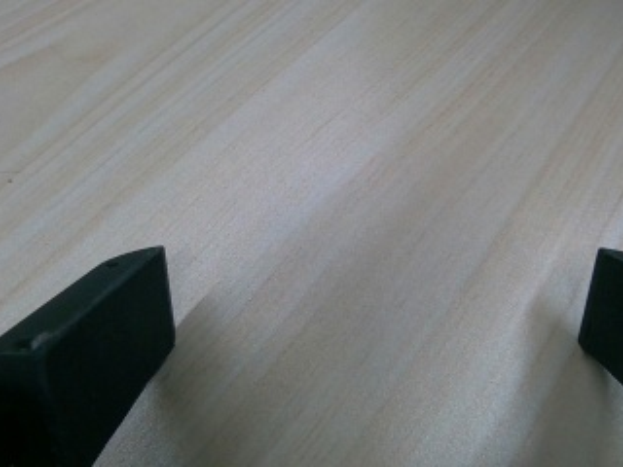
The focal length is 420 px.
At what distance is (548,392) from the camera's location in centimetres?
9.1

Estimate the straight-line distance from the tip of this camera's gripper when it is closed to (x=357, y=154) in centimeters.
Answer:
3.2

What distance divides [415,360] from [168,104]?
0.107 meters

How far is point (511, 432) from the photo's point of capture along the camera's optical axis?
0.290 feet

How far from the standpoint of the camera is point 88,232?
117 mm

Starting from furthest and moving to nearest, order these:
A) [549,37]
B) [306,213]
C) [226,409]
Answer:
[549,37], [306,213], [226,409]

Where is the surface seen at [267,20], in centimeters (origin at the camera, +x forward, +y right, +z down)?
(15.3, -1.6, -7.7)

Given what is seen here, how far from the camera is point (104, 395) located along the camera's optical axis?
2.70 inches

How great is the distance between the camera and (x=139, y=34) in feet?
0.500

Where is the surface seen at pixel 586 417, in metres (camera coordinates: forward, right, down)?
(0.089, 0.061, 0.041)

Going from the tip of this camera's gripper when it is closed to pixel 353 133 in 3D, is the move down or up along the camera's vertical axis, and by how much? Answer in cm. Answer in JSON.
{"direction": "up", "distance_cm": 3.7}

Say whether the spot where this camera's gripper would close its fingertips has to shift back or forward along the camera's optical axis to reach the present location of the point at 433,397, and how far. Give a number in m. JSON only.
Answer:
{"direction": "back", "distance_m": 0.019}

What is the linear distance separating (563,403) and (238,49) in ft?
0.465

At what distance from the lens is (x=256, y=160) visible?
0.125m

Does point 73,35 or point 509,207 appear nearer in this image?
point 509,207

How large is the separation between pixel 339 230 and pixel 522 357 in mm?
54

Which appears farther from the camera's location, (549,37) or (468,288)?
(549,37)

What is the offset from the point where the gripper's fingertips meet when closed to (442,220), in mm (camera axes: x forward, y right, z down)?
(1, 18, -10)

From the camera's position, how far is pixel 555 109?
0.128m

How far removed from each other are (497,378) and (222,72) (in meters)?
0.122

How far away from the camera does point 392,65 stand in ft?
0.460

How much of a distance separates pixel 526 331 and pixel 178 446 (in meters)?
0.083

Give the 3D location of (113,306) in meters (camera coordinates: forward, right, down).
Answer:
(0.071, -0.032, 0.012)

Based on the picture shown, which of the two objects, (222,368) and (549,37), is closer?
(222,368)

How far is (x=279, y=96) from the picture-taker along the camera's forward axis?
0.446 ft

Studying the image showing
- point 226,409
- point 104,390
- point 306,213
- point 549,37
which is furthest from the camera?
point 549,37
